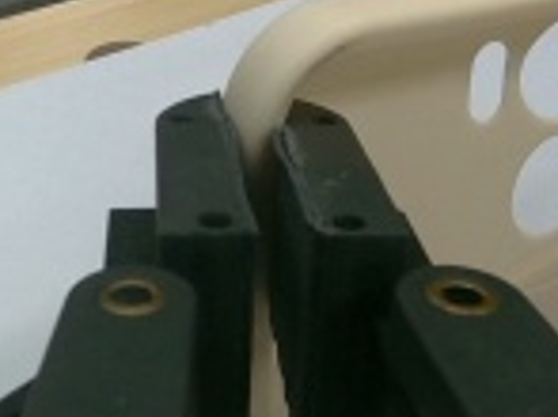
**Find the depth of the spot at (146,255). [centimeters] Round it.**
9

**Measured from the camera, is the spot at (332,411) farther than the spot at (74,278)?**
no

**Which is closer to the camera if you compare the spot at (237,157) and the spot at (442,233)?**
spot at (237,157)

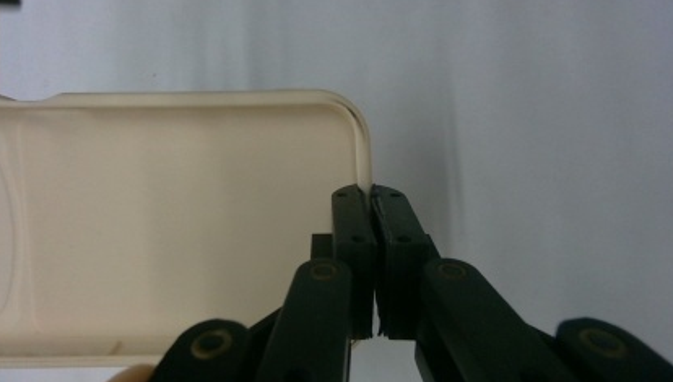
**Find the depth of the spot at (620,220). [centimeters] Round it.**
12

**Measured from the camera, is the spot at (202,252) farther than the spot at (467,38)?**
no

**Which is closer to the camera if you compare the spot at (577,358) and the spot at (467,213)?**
spot at (577,358)

